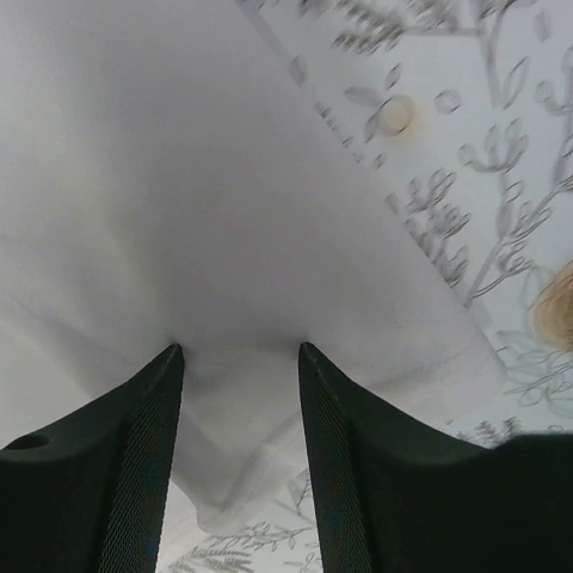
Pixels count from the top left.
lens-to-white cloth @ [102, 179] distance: 5 inches
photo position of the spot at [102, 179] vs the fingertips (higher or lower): Higher
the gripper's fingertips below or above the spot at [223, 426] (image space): Above
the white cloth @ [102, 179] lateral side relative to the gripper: Left
